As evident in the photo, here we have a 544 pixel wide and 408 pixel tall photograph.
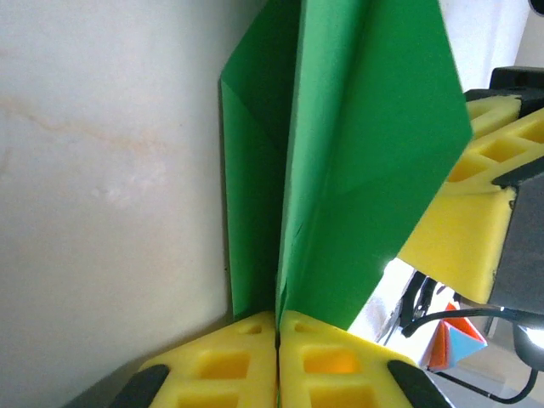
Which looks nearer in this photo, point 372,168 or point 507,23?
point 372,168

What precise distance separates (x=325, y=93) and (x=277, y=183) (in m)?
0.024

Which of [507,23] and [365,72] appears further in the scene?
[507,23]

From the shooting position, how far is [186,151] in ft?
0.210

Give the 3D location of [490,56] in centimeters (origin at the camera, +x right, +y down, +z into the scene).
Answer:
(18.5, -12.4, 28.0)

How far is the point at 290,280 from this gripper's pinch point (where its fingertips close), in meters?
0.015

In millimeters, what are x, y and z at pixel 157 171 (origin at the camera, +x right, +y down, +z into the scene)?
(-21, -6, 60)

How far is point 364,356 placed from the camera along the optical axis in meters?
0.066

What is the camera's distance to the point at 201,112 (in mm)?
64

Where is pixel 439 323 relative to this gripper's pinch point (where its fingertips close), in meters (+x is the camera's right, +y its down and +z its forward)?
(0.340, 0.211, 0.586)

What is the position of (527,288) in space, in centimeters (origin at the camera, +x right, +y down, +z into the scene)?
(6.7, 2.2, 8.7)

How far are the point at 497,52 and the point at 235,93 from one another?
0.335 meters

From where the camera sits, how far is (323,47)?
0.062 m

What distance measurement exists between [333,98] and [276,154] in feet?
0.058

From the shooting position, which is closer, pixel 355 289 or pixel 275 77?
pixel 275 77

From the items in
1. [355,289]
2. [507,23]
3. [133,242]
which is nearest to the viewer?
[133,242]

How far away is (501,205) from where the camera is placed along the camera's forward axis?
75 millimetres

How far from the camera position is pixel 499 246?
80mm

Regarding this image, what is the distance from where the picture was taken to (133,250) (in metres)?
0.061

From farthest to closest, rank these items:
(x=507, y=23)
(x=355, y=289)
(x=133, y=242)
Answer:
(x=507, y=23) → (x=355, y=289) → (x=133, y=242)

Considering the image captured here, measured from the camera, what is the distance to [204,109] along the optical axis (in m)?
0.064

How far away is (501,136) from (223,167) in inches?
3.04

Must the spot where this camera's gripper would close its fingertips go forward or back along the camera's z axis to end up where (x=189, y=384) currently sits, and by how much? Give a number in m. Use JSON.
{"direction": "back", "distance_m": 0.035}

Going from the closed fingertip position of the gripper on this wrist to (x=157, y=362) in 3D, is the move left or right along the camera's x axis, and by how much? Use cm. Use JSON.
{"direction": "left", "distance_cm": 2.4}

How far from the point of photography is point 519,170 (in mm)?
77

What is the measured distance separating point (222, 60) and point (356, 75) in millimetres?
28

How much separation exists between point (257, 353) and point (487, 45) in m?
0.297
